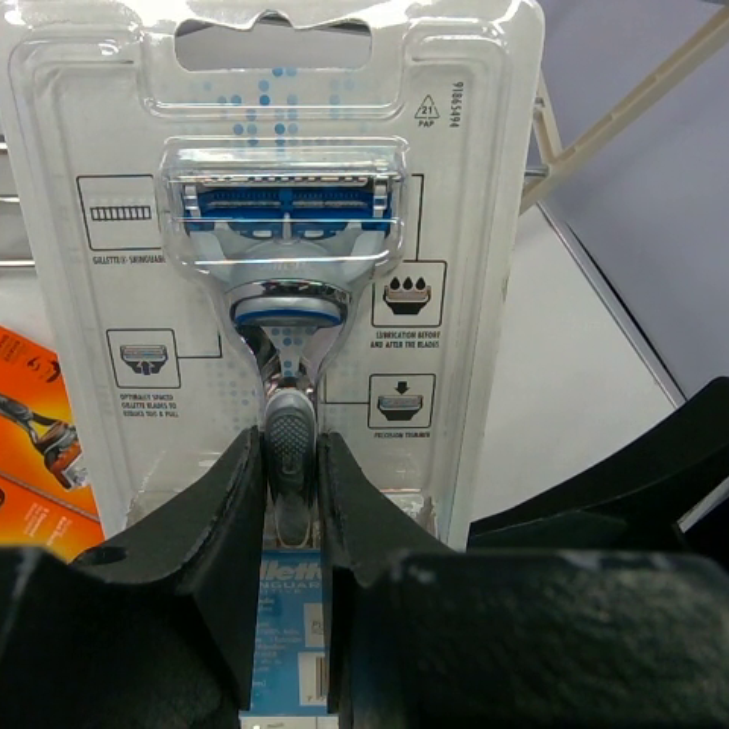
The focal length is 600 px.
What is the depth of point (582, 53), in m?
0.627
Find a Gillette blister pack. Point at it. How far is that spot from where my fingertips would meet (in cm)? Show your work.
Where the fingertips would meet: at (297, 440), depth ≈ 14.9 cm
Gillette blister pack: at (271, 190), depth ≈ 11.3 cm
Forward = object depth − fingertip depth = 11.3 − 14.9 = -3.6 cm
Right of the fingertips ≈ -0.4 cm
Down from the fingertips ≈ -5.1 cm
Total distance = √(forward² + right² + down²) = √((-3.6)² + (-0.4)² + (-5.1)²) = 6.3 cm
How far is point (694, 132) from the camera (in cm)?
57.9
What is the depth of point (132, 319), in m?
0.133
